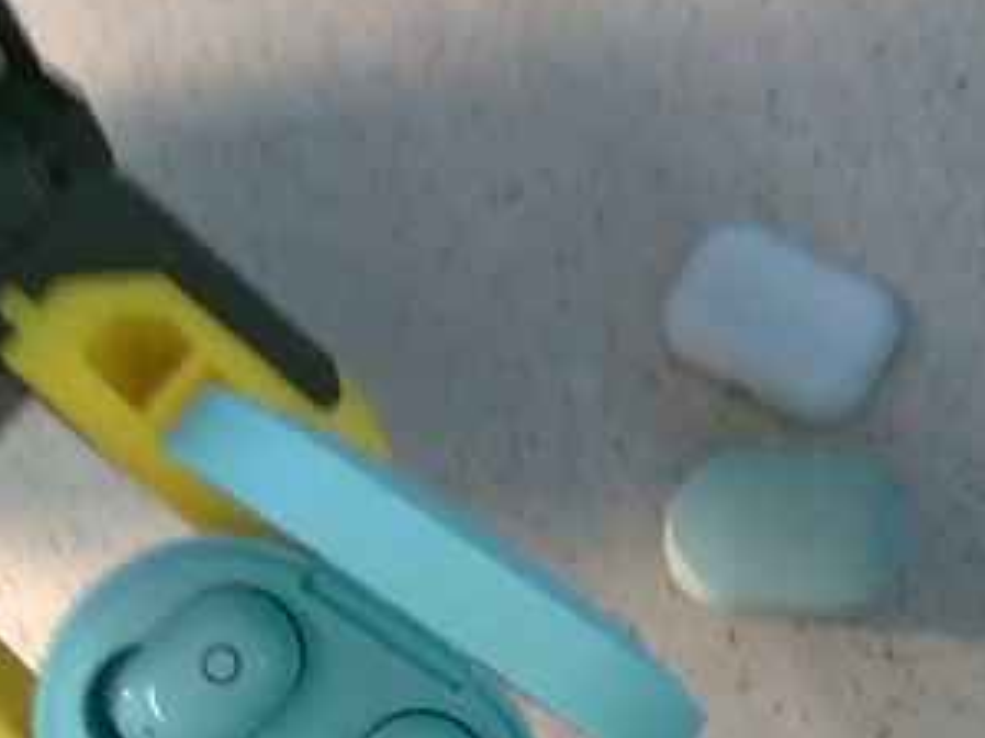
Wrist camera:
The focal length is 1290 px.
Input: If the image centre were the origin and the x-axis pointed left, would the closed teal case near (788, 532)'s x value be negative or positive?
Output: negative
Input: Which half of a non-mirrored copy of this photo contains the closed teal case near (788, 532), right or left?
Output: right
